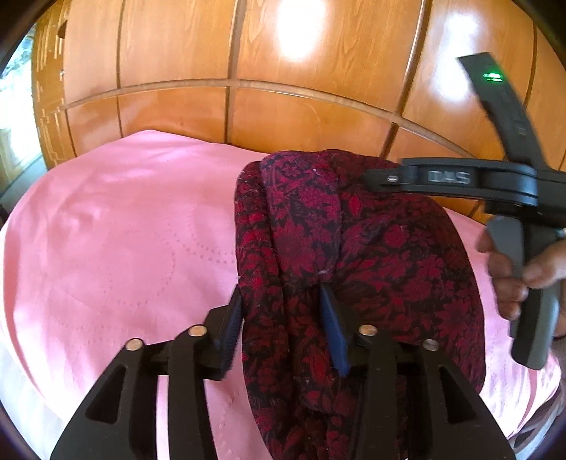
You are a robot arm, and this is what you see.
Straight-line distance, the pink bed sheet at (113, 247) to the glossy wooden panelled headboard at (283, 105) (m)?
0.435 m.

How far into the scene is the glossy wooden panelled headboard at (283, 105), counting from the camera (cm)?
43.2 cm.

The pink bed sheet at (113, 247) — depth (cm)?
21.6 cm.

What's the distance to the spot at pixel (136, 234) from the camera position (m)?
0.238 m.

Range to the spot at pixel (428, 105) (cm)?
35.7 cm.

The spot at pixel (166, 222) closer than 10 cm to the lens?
No.

